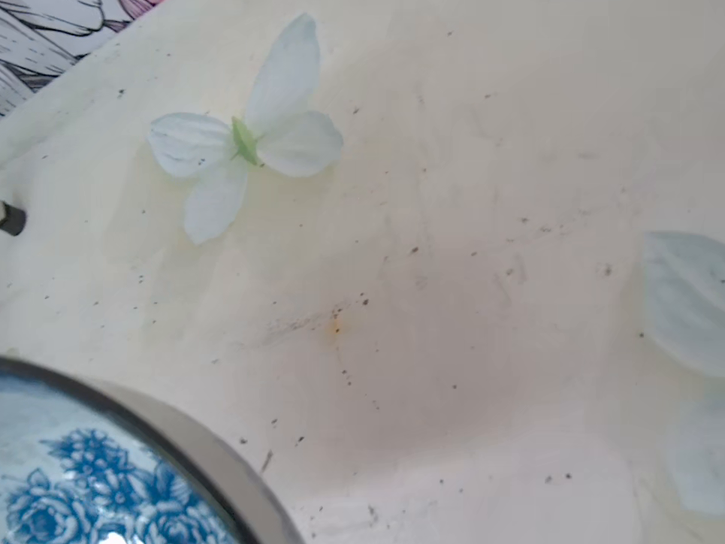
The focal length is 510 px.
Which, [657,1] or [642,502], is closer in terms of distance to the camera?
[642,502]

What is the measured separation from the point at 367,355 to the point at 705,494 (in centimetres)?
11.5

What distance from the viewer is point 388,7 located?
24.8 cm

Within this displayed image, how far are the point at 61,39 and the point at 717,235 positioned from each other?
1.217 feet

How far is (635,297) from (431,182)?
0.277ft

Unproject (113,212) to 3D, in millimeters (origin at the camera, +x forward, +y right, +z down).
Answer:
(274, -137, -29)

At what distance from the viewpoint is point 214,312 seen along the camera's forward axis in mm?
229

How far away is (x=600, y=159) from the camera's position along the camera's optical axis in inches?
7.59

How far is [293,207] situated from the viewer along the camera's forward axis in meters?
0.23

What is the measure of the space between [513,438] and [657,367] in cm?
4.9

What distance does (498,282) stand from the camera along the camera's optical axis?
19.0cm

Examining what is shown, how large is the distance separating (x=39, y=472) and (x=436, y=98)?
0.19 m

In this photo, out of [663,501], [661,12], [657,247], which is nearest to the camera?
[663,501]

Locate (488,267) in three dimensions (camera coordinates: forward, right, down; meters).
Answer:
(0.193, 0.046, 0.000)

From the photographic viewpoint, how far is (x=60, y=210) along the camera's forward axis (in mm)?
292

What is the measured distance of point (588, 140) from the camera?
197mm

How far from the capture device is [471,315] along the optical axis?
0.19 meters

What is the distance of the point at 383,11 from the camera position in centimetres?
24.8

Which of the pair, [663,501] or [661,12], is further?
[661,12]

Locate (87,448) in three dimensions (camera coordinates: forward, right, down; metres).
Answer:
(0.107, -0.063, 0.038)

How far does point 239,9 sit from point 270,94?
0.06m

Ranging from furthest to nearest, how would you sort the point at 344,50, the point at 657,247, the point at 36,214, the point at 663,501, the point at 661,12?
the point at 36,214, the point at 344,50, the point at 661,12, the point at 657,247, the point at 663,501

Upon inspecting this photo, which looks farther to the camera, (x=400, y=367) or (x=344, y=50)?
(x=344, y=50)
